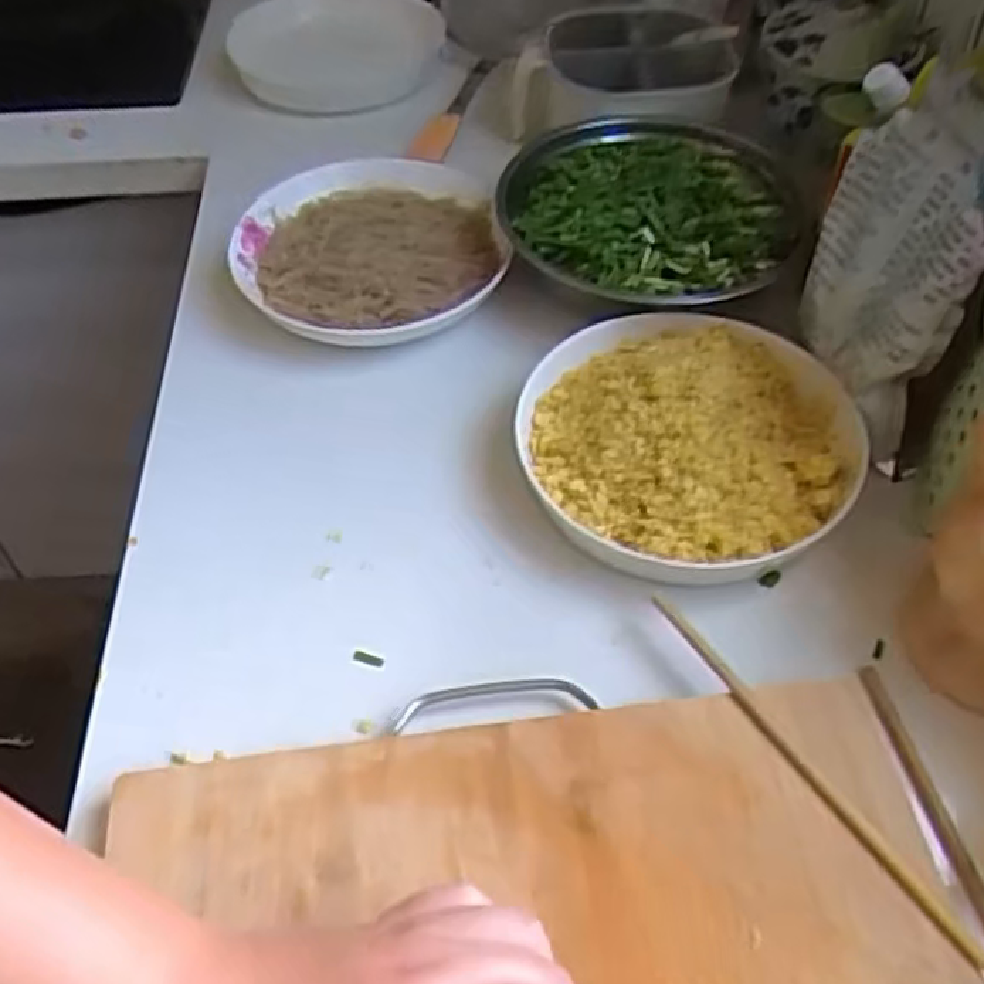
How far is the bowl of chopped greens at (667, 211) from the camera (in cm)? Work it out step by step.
Edges: (495, 211), (802, 211)
Real size ≈ 21.4 cm
Size in the image = 802 - 495 = 307 px
Focal length ≈ 990 px
Depth = focal length · real size / size in the image = 990 · 21.4 / 307 = 69.0 cm
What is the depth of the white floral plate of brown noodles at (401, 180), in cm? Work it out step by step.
Edges: (226, 254), (511, 254)
Real size ≈ 20.5 cm
Size in the image = 511 - 226 = 285 px
Depth = focal length · real size / size in the image = 990 · 20.5 / 285 = 71.2 cm
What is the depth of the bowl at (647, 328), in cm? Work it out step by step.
Edges: (514, 447), (869, 447)
Real size ≈ 20.9 cm
Size in the image = 869 - 514 = 355 px
Depth = focal length · real size / size in the image = 990 · 20.9 / 355 = 58.3 cm
